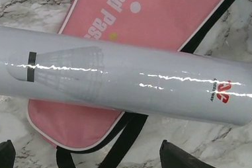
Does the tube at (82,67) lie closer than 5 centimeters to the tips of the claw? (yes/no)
No.
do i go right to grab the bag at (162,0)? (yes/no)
Yes.
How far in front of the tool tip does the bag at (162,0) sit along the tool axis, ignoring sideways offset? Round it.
8 inches from the fingertips.
